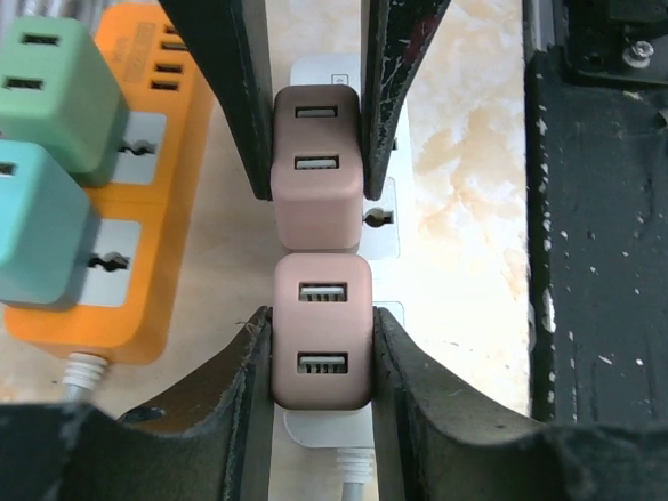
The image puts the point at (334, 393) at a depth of 0.118 m.
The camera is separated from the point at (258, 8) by 0.121 m.
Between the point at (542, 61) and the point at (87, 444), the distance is 0.282 m.
